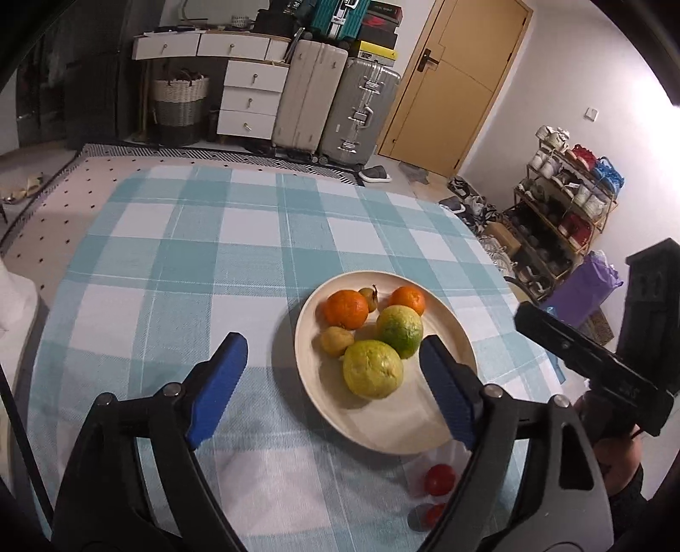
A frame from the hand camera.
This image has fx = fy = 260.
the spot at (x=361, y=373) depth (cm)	19.5
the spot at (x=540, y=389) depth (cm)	28.5
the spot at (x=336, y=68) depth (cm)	128.9
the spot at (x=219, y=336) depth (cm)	22.1
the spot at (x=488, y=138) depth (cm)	208.9
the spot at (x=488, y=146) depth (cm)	209.5
